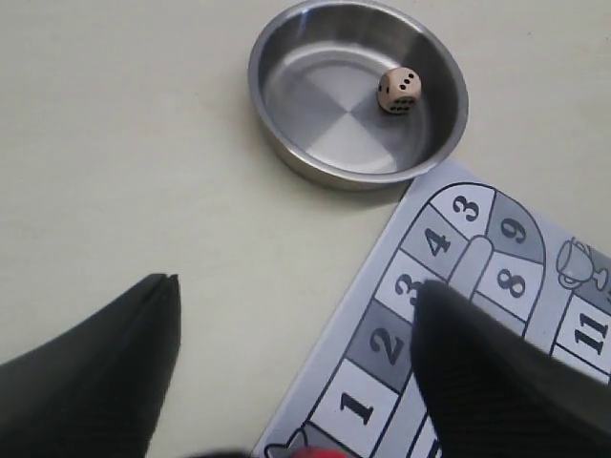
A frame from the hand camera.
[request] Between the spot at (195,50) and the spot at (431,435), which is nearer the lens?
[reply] The spot at (431,435), by the look of it.
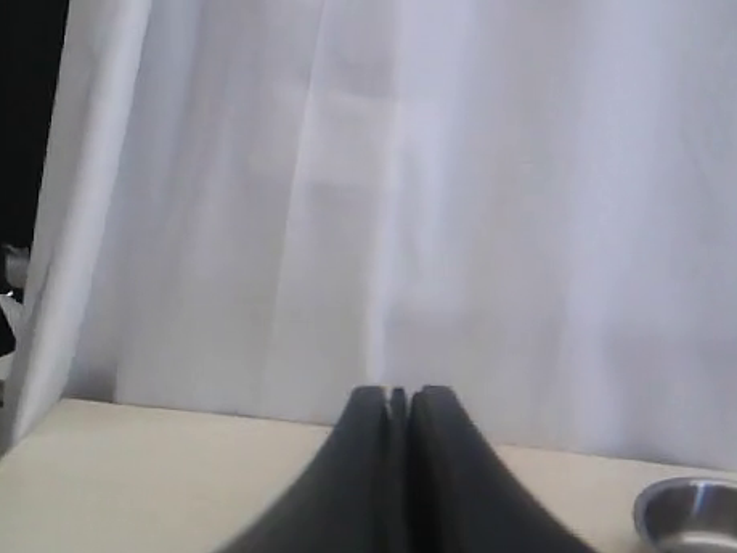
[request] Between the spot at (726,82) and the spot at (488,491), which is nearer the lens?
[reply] The spot at (488,491), by the look of it.
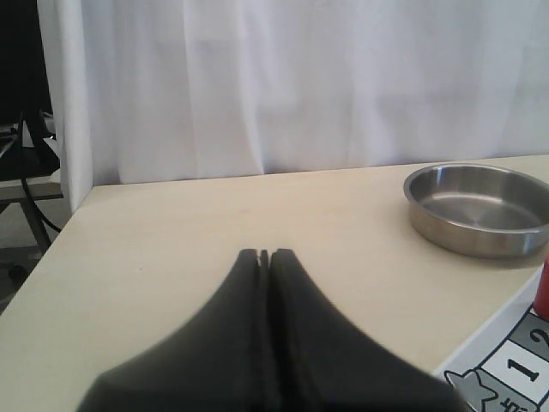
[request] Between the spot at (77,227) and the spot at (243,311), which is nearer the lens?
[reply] The spot at (243,311), by the look of it.
